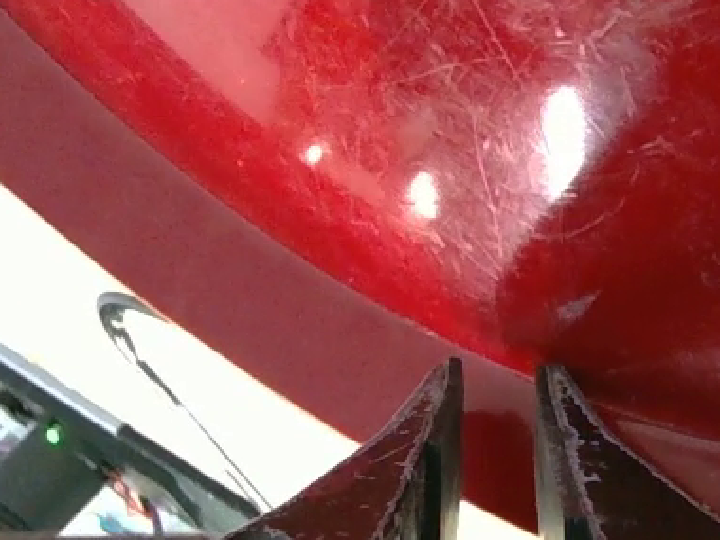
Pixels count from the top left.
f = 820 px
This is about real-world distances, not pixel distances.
Question: how far apart the spot at pixel [421, 480] and the spot at pixel [59, 150]
Answer: 11.9 centimeters

Question: how far apart the spot at pixel [167, 379] and the spot at pixel [395, 425]
Answer: 25.2 centimeters

Question: how far apart the spot at pixel [645, 129] and the spot at pixel [114, 482]
Answer: 57.6 centimeters

Question: Please report the distance between the lens and the spot at pixel [421, 480].
Answer: 9.8 centimeters

Question: Of the spot at pixel [114, 482] and the spot at pixel [167, 379], which has the smaller depth?
Answer: The spot at pixel [167, 379]

Question: camera to the spot at pixel [395, 425] distance pls
Answer: 11.1 centimeters

Question: how far away is the spot at pixel [59, 150] from the camera in this shot
Answer: 18.3 centimeters

Question: Quick one: depth of the spot at pixel [688, 112]?
Answer: 9.2 centimeters

